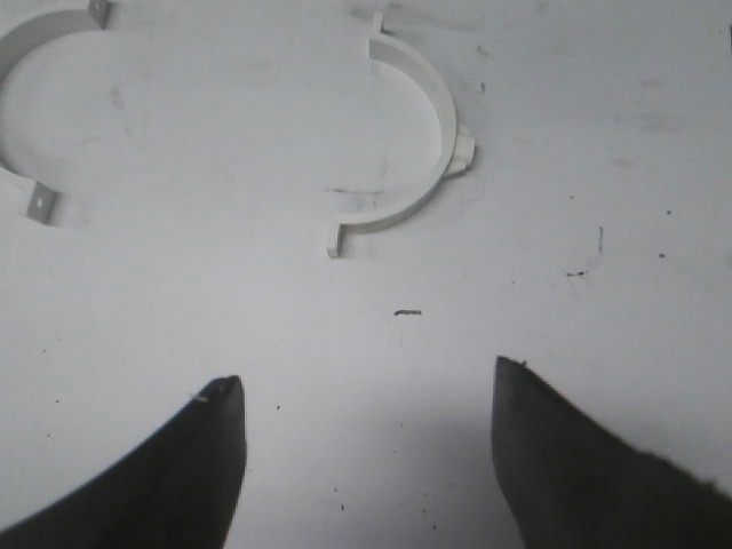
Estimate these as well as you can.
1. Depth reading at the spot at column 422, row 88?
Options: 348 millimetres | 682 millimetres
348 millimetres
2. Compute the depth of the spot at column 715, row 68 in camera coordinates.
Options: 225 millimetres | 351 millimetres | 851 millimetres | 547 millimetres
351 millimetres
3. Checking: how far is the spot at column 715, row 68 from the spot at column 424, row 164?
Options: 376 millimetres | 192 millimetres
192 millimetres
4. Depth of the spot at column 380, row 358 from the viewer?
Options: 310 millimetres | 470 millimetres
310 millimetres
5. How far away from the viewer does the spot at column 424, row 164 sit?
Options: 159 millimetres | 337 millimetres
337 millimetres
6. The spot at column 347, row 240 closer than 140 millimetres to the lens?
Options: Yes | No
No
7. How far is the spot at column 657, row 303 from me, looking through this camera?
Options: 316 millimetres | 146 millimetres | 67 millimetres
316 millimetres
